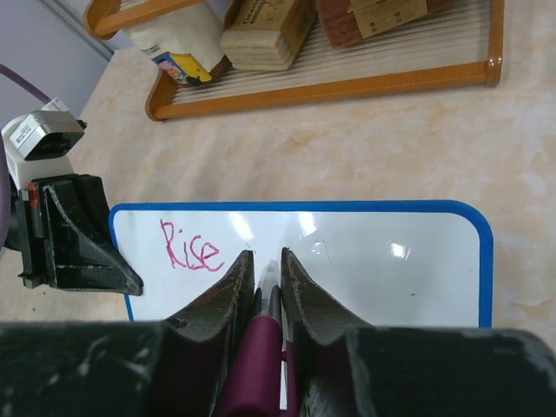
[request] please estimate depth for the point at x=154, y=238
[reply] Looks like 28.7 cm.
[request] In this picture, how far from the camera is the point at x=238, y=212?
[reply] Its depth is about 23.8 cm.
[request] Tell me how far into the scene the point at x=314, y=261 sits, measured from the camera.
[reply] 21.8 cm from the camera.
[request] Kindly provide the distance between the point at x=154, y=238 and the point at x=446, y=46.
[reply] They're about 37.4 cm apart.
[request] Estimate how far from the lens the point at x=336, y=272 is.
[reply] Roughly 21.2 cm.
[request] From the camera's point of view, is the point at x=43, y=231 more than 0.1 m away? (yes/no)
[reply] yes
